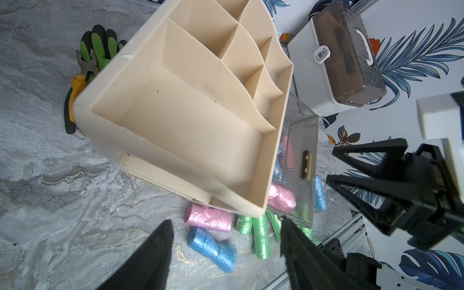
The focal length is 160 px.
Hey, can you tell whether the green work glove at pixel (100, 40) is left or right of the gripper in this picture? left
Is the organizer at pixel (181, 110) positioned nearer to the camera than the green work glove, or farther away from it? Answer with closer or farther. closer
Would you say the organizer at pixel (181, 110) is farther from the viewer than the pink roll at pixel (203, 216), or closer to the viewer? closer
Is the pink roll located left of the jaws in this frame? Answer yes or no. yes
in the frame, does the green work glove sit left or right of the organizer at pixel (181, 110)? left
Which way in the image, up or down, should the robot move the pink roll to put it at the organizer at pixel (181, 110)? up
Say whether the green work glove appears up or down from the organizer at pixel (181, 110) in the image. up
